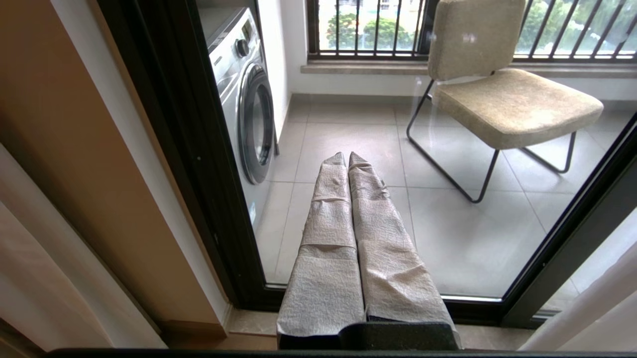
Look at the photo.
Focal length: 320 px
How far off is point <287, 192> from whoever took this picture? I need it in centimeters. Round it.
approximately 168 cm
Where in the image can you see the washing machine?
<246, 109>
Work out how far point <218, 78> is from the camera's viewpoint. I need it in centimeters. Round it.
approximately 99 cm
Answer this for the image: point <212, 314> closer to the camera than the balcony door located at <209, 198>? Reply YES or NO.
NO
